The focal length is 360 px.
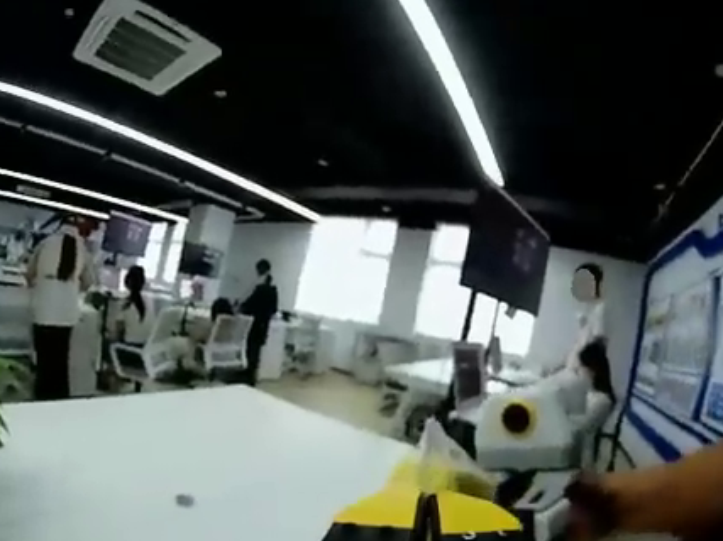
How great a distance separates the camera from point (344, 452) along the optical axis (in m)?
0.879

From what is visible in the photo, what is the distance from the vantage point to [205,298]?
3776 mm

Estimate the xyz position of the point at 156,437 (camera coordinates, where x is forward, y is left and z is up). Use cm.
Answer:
(71.0, 52.8, -37.5)

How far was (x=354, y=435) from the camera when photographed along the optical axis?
1031mm

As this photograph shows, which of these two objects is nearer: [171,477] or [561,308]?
[171,477]

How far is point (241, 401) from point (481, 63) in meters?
2.275

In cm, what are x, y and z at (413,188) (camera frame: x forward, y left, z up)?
(433.7, -62.1, 102.3)

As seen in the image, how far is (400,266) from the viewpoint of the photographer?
17.250ft

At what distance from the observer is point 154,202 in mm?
6114

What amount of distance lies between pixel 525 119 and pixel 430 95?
760 millimetres

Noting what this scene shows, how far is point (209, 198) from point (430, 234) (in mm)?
4003

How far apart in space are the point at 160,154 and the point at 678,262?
6333 millimetres

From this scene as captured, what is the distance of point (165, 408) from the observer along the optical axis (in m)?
0.910

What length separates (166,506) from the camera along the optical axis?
46.0 cm

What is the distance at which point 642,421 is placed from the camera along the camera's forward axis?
2.343m

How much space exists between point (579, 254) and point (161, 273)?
267.05 inches

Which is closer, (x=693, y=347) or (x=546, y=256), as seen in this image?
(x=546, y=256)

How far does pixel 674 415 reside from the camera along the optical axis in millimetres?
1721

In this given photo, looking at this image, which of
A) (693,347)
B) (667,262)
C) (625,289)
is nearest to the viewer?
(693,347)

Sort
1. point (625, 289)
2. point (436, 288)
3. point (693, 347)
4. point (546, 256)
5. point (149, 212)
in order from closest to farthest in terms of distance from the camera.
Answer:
point (546, 256)
point (693, 347)
point (625, 289)
point (436, 288)
point (149, 212)

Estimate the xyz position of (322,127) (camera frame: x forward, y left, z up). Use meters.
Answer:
(3.381, 0.432, 1.428)

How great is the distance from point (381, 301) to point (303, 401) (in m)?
2.069

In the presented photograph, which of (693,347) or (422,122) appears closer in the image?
(693,347)
